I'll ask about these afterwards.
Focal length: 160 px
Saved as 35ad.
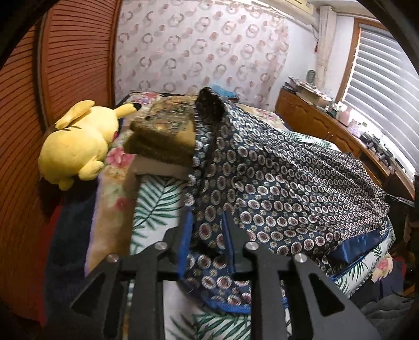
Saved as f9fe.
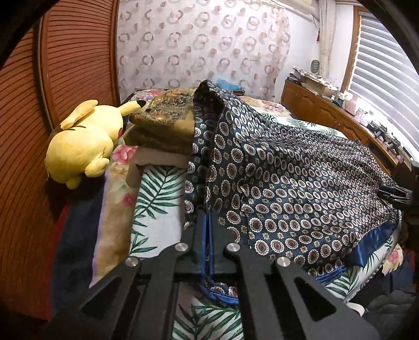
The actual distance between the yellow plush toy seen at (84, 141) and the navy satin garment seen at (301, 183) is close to 21.4 inches.
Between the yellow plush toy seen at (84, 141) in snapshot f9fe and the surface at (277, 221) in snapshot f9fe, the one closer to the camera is the surface at (277, 221) in snapshot f9fe.
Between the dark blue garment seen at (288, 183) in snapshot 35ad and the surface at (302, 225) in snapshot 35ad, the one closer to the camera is the surface at (302, 225) in snapshot 35ad.
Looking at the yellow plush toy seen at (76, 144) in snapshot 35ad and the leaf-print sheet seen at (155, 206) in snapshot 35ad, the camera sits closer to the leaf-print sheet.
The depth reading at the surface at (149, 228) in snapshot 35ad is 6.3 inches.
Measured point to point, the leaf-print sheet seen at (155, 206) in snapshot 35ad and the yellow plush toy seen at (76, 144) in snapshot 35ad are 14.4 inches apart.
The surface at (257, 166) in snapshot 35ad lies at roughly 8.4 inches from the camera.
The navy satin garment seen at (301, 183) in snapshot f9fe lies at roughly 8.9 inches from the camera.
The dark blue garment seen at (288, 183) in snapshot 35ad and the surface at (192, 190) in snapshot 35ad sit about 6.0 inches from each other.
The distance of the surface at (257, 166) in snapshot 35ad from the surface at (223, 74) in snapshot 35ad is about 79.5 inches.
